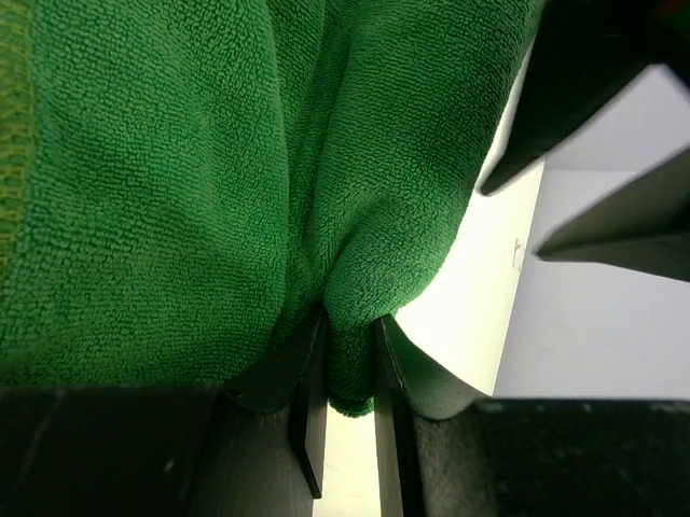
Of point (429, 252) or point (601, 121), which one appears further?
point (601, 121)

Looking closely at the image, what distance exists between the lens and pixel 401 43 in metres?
0.13

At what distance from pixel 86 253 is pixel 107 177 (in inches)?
0.61

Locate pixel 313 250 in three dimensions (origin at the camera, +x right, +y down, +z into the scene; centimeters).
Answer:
(-1.3, -0.5, 13.4)

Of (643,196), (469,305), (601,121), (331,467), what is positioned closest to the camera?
(643,196)

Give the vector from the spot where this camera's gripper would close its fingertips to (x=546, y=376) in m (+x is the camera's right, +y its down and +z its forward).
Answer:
(0.306, 0.158, 0.517)

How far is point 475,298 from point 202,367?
37.5 centimetres

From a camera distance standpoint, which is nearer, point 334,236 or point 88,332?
point 88,332

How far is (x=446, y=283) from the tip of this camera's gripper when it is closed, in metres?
0.21

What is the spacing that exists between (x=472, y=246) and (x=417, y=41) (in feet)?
0.97

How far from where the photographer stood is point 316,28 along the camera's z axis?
0.13m

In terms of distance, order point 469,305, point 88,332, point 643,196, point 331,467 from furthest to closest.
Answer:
point 469,305, point 331,467, point 643,196, point 88,332

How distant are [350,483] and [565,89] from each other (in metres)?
0.22

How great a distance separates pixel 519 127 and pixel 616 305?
0.70 metres

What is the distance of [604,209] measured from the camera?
12.0 cm

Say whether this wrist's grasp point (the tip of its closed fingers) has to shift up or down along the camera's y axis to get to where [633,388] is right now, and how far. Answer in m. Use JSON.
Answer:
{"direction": "down", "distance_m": 0.163}

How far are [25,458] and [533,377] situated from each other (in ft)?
2.40

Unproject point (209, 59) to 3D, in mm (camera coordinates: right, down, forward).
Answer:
(-34, -48, 98)

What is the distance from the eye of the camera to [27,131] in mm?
70

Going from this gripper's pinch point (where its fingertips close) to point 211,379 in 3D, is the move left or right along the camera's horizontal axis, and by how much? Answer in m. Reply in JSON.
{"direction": "left", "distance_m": 0.037}

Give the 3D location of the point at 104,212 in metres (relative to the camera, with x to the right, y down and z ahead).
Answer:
(-0.048, -0.010, 0.081)

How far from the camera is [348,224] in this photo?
0.433ft

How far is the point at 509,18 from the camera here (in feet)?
0.40

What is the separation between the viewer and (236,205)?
11.3 centimetres

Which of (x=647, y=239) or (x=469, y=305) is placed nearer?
(x=647, y=239)

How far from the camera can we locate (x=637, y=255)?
0.343ft

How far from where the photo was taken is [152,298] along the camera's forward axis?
0.310 feet
